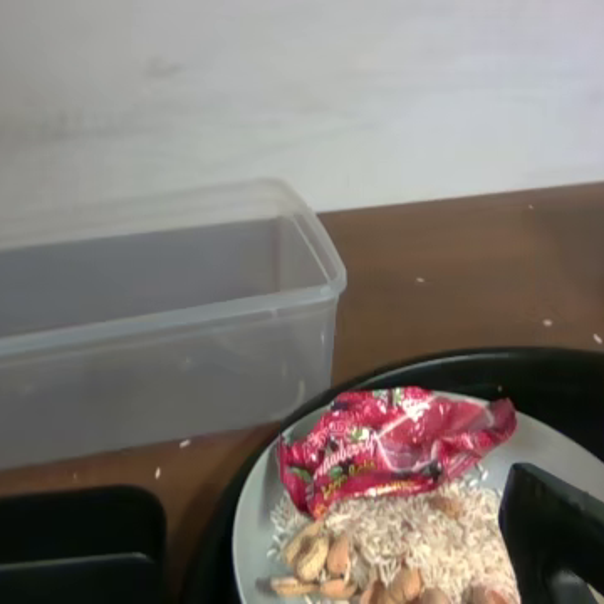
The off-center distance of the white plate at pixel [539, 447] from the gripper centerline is 15.7 centimetres right.
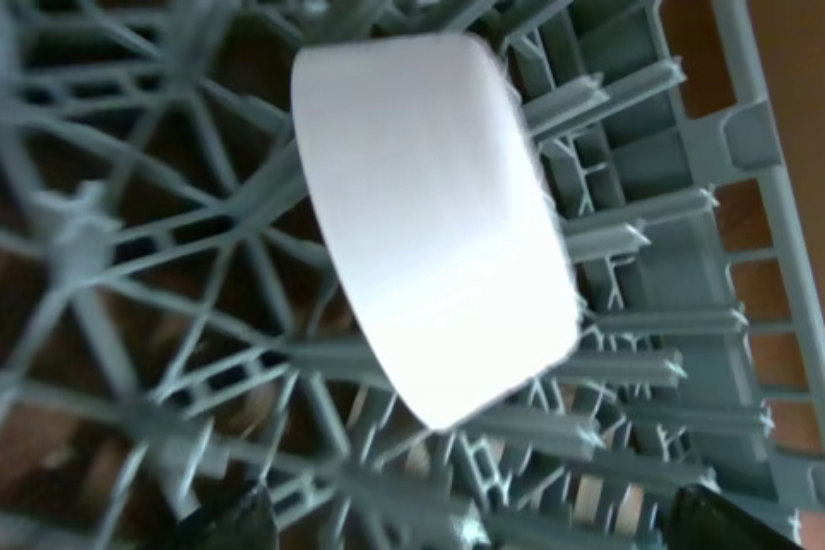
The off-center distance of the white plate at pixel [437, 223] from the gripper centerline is 0.8 centimetres left.
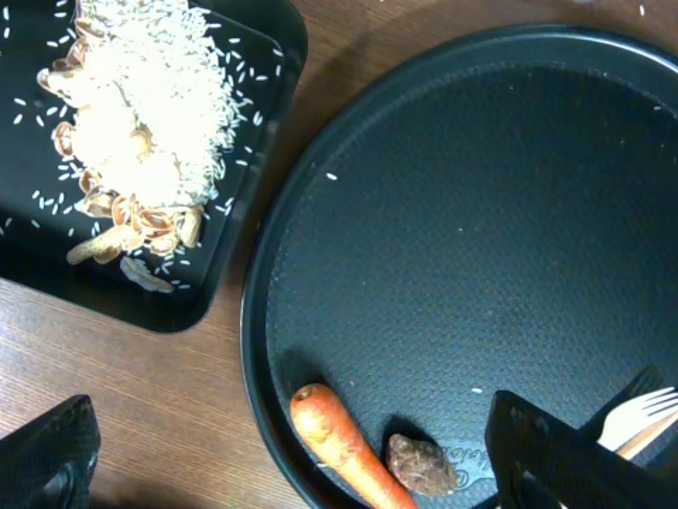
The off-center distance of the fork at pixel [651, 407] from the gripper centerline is 25.2 centimetres right.
